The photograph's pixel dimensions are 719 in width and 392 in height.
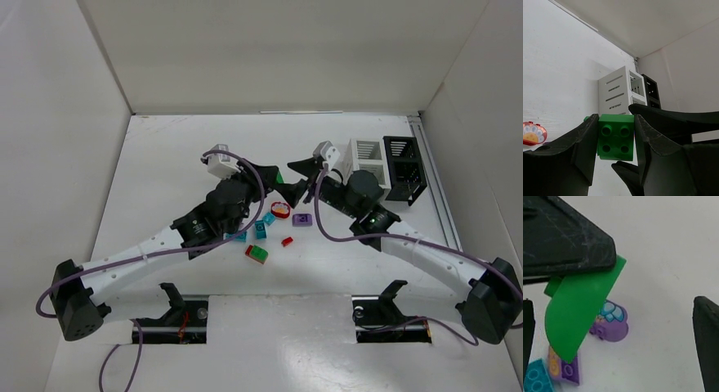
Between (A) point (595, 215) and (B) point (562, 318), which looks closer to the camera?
(B) point (562, 318)

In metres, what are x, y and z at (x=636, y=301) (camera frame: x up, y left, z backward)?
(-0.009, -0.021, -0.499)

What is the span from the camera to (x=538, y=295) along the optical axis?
1.690 feet

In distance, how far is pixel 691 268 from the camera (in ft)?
1.740

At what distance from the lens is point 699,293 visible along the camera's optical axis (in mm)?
501

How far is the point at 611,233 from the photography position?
589 millimetres

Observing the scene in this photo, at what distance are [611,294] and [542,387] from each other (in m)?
0.164

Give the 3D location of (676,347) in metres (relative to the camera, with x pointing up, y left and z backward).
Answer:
(-0.068, -0.071, -0.450)

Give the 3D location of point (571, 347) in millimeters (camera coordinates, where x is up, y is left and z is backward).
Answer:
(-21, 20, -140)

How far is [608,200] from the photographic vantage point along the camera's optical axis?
64.6 centimetres

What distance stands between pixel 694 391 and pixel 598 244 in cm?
32.4

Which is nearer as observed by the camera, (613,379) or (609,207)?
(613,379)

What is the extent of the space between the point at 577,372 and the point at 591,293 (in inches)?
11.93

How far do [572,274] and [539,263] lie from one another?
0.014 m

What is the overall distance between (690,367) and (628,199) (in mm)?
348

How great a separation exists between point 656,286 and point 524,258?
0.396 meters

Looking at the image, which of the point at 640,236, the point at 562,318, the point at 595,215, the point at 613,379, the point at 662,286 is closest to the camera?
the point at 562,318

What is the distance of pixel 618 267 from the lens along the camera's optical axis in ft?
0.458

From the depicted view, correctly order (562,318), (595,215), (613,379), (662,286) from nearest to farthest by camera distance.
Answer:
(562,318), (613,379), (662,286), (595,215)

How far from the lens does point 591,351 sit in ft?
1.488

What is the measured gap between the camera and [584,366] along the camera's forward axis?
44.2 centimetres

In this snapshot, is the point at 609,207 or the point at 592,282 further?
the point at 609,207

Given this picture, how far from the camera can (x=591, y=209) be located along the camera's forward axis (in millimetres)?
634
